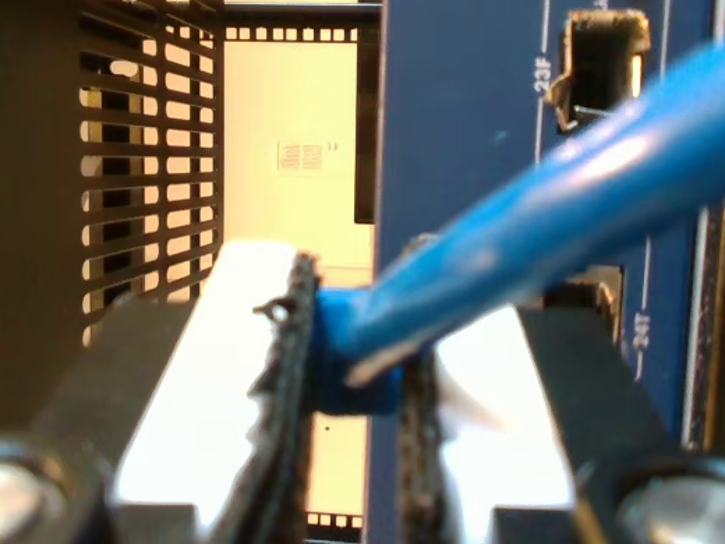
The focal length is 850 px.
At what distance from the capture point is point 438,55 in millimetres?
125

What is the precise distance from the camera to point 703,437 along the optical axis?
11.9cm

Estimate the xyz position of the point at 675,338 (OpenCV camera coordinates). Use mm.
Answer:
(47, 10, 127)

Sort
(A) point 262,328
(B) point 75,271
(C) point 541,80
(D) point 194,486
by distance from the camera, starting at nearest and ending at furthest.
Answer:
(D) point 194,486, (A) point 262,328, (C) point 541,80, (B) point 75,271

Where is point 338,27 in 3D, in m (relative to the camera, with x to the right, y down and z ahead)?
(-0.024, -0.237, 0.825)

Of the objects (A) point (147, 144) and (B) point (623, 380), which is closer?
(B) point (623, 380)

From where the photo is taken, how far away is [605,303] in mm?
128

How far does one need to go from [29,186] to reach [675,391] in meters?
0.27

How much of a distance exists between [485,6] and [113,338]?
0.238ft

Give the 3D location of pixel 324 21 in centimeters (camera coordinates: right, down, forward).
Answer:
(-3.7, -24.1, 82.2)

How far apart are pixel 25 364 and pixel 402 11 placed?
261 mm

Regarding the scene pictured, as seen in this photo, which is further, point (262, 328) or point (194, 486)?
point (262, 328)

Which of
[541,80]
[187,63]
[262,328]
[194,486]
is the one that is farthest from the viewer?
[187,63]

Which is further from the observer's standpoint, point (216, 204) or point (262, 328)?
point (216, 204)

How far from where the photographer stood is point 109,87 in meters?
0.40

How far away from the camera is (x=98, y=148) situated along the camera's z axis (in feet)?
1.27

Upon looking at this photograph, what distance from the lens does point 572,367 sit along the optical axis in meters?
0.08

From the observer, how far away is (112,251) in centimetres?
40.5

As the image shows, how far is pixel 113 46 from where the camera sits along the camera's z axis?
396 millimetres

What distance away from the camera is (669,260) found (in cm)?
12.5

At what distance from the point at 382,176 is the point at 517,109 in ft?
0.07

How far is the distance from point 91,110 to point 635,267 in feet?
1.00

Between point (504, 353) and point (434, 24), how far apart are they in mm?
60
